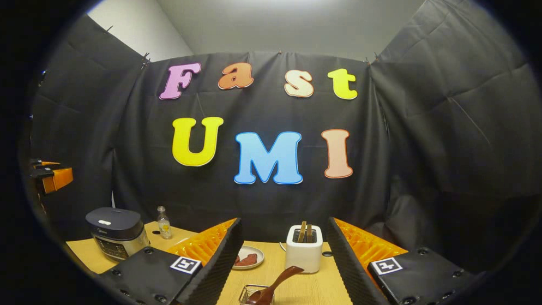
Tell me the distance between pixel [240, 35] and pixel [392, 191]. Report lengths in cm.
294.1 cm.
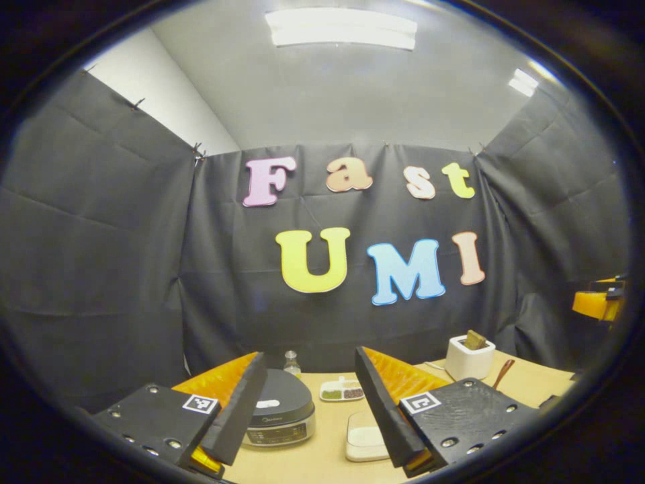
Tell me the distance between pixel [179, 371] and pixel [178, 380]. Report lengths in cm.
6.3 cm.
